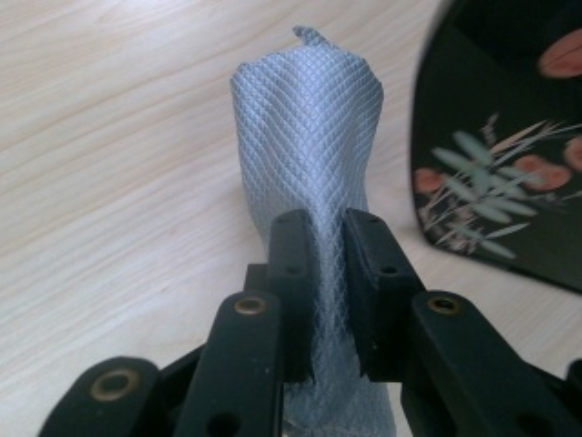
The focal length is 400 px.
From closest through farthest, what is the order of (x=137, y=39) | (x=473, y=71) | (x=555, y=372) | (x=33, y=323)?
(x=473, y=71), (x=33, y=323), (x=555, y=372), (x=137, y=39)

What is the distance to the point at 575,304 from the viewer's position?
210 millimetres

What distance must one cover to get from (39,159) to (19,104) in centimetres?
3.4

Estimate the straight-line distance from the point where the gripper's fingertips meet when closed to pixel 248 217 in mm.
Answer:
93

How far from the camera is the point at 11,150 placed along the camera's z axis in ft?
0.64

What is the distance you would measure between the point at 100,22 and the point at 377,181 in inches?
7.19

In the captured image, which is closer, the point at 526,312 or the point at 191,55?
the point at 526,312

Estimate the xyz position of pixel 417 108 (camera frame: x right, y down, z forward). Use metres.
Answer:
(0.046, -0.040, 0.144)

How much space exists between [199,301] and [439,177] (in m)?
0.12

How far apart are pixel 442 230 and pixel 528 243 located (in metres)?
0.04

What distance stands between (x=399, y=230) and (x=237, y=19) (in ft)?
0.52

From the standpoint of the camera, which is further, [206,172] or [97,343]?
[206,172]

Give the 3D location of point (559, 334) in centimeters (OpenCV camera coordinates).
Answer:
(13.9, 6.0, 20.3)

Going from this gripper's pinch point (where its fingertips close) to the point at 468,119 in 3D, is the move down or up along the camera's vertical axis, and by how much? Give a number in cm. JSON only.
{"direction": "up", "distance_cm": 4.3}

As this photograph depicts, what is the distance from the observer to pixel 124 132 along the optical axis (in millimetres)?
206

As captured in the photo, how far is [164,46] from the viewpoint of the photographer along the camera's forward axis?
227 mm

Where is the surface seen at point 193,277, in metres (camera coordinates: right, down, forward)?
(-0.046, 0.028, 0.187)

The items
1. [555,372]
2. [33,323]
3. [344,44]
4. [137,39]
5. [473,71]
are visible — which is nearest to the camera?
[473,71]

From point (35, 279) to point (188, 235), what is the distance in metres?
0.07

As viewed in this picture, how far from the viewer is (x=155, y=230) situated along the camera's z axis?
192mm

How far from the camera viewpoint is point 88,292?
17.9 centimetres

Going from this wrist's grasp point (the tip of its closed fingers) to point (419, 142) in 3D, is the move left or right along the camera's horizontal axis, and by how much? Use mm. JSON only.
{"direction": "right", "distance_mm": 42}

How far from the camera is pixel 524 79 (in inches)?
4.83

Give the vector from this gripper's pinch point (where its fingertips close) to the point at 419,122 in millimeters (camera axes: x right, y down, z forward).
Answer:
(40, -43, 35)

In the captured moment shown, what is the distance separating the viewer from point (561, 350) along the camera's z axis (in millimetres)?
201

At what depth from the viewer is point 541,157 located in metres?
0.14

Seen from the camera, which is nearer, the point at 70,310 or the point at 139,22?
the point at 70,310
